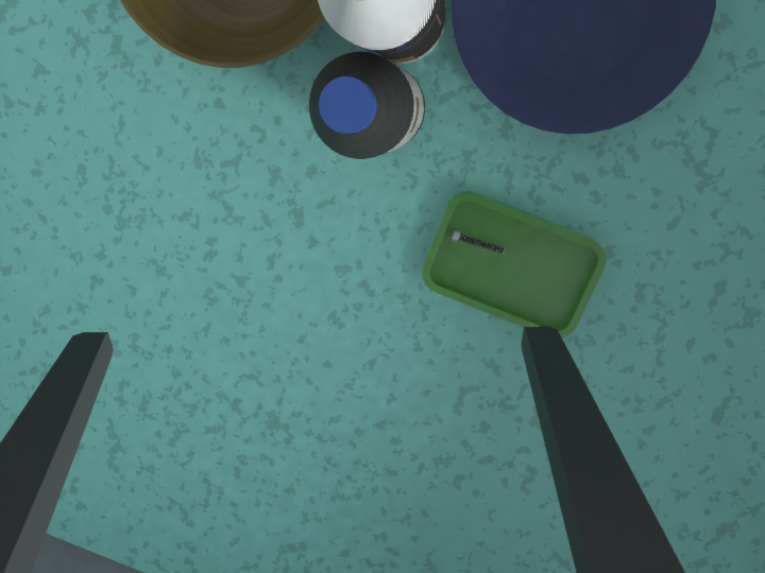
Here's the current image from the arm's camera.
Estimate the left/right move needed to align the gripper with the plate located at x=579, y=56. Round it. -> 6 inches to the right.
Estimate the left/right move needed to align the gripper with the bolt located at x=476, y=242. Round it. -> 4 inches to the right.
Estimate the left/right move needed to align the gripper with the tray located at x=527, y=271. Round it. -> 5 inches to the right.
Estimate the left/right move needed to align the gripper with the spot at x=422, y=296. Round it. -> 2 inches to the right.
